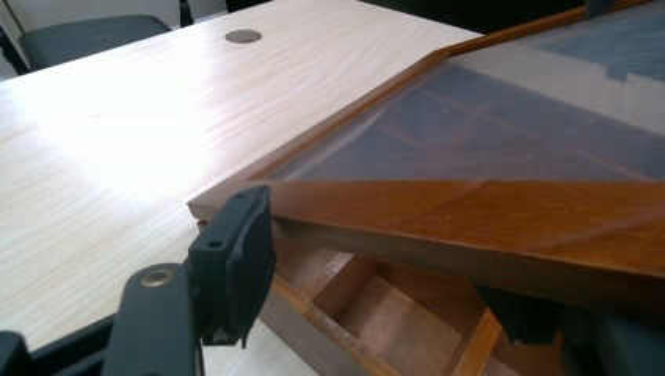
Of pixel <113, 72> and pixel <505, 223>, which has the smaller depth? Pixel <505, 223>.
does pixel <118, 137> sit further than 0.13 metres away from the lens Yep.
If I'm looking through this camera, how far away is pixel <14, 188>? About 0.25 metres.
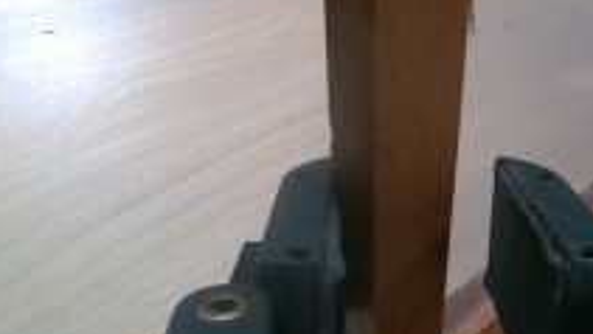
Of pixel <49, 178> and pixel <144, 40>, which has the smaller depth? Pixel <49, 178>.
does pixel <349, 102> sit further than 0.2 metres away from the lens Nope.
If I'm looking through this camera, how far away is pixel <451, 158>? About 0.09 metres.
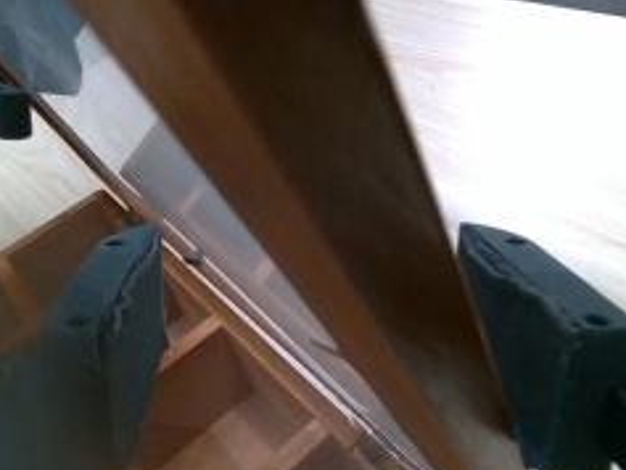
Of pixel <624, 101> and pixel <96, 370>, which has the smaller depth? Pixel <96, 370>.
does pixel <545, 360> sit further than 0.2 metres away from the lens Nope.
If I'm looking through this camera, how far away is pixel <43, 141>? About 0.48 metres.
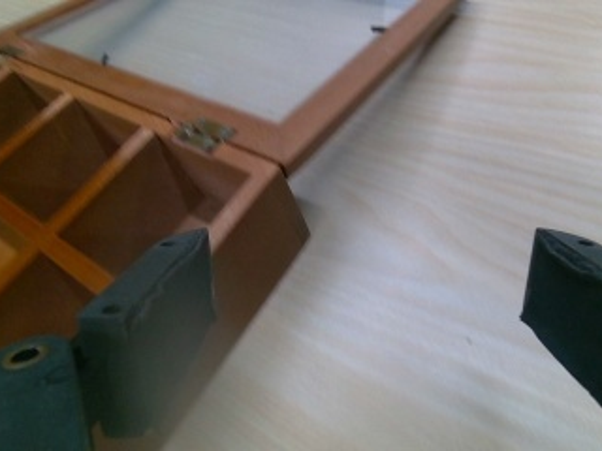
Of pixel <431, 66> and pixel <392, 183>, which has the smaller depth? Pixel <392, 183>.
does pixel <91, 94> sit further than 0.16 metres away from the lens Yep.
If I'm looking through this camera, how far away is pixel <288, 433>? About 0.15 metres.
